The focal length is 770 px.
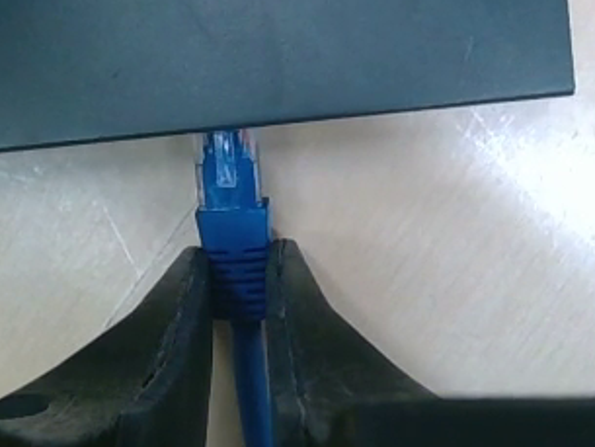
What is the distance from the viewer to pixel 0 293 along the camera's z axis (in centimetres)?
15.1

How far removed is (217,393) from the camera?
0.155m

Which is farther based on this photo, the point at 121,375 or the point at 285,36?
the point at 285,36

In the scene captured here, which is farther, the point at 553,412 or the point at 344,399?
the point at 344,399

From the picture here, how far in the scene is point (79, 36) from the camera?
0.125 meters

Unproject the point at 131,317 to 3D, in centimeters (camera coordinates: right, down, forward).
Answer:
(-2.3, 1.3, 10.5)

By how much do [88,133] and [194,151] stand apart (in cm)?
2.5

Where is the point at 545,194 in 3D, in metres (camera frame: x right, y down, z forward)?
(0.047, -0.006, 0.148)

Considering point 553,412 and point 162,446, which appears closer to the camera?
point 553,412

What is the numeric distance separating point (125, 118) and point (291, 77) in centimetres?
2.8

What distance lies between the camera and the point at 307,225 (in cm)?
14.9

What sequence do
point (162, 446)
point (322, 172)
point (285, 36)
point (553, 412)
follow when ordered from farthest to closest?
1. point (322, 172)
2. point (285, 36)
3. point (162, 446)
4. point (553, 412)

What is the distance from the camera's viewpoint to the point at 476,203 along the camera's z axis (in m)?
0.148

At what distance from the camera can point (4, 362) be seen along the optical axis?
0.153m

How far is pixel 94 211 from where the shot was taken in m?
0.149

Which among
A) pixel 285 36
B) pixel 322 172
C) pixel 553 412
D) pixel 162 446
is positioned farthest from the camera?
pixel 322 172

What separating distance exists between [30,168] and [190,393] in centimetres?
6.9

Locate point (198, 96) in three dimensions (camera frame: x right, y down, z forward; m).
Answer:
(-0.016, -0.021, 0.126)

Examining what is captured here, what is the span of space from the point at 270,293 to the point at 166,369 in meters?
0.031

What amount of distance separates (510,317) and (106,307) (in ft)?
0.256

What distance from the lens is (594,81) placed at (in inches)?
5.71

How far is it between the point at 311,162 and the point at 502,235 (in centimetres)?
3.9

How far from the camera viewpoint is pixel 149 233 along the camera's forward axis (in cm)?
14.9
